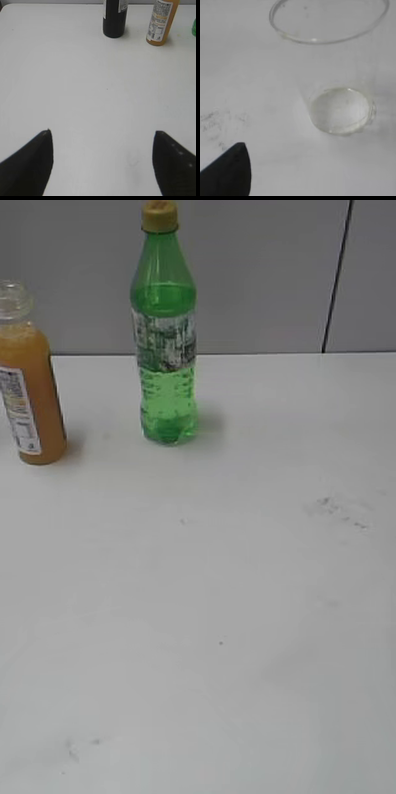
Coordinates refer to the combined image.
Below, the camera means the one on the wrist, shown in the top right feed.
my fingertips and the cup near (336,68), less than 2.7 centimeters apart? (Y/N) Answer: N
